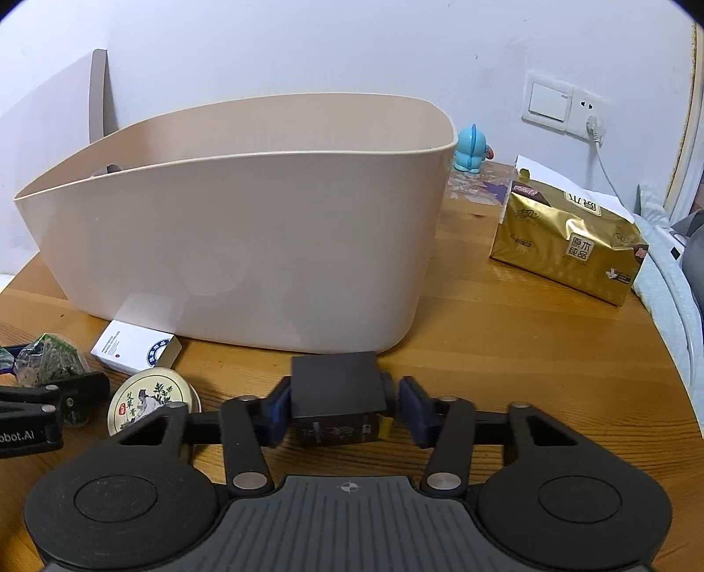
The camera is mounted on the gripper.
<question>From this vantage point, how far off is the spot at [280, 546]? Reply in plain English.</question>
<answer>Seen from the camera, the spot at [280, 546] lies at a depth of 0.041 meters.</answer>
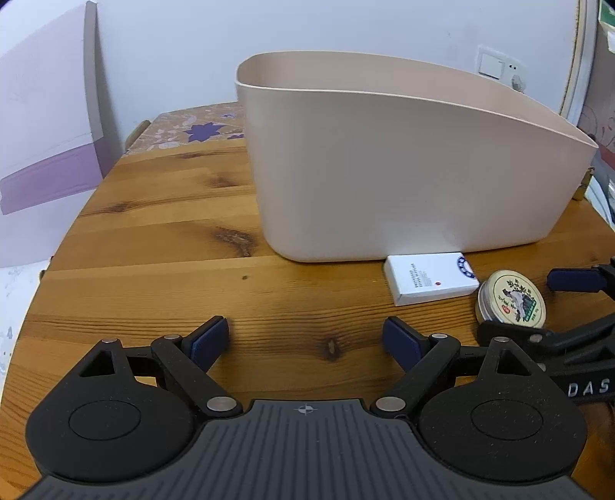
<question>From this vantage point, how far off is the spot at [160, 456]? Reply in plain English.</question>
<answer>Seen from the camera, the spot at [160, 456] lies at a depth of 0.040 meters.</answer>
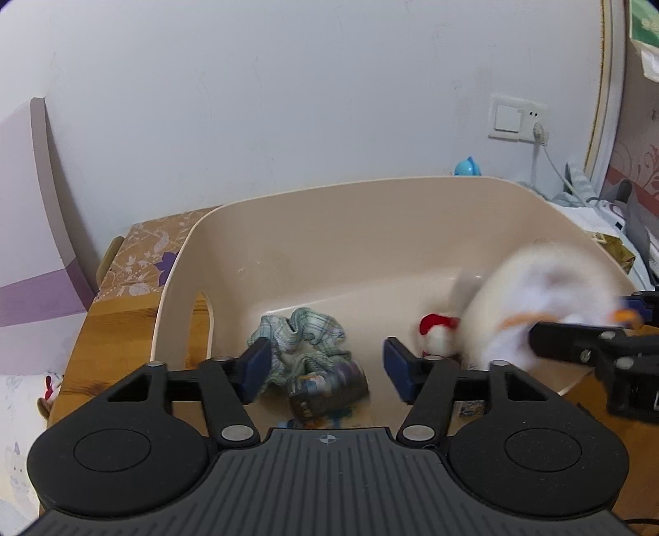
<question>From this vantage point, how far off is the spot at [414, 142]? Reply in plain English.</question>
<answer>Seen from the camera, the spot at [414, 142] lies at a depth of 0.490 meters.</answer>
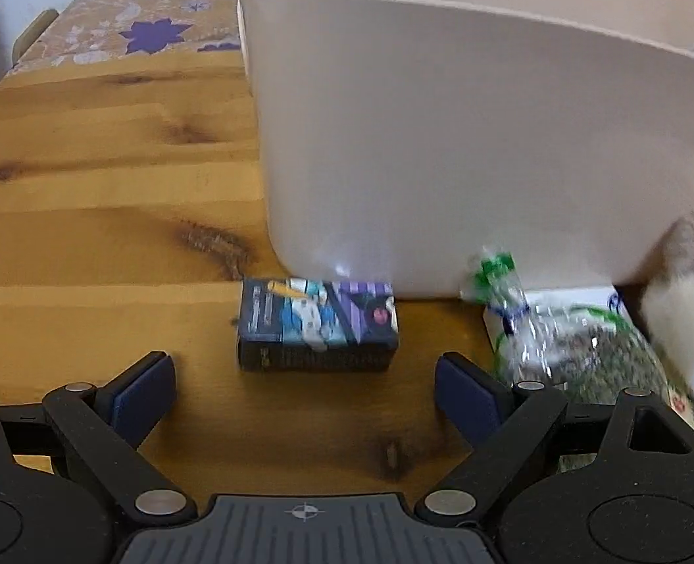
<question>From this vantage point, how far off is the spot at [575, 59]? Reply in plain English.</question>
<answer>Seen from the camera, the spot at [575, 59] lies at a depth of 0.099 meters.</answer>
